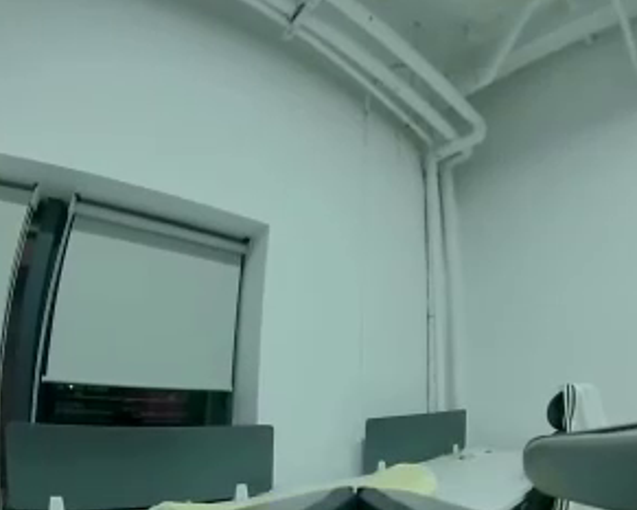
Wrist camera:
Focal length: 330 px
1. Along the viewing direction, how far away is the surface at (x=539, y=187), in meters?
1.79 m
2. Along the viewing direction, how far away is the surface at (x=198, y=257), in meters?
1.33 m
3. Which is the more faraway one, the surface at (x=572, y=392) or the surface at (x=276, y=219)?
the surface at (x=276, y=219)
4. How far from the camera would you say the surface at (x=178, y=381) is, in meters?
1.14 m
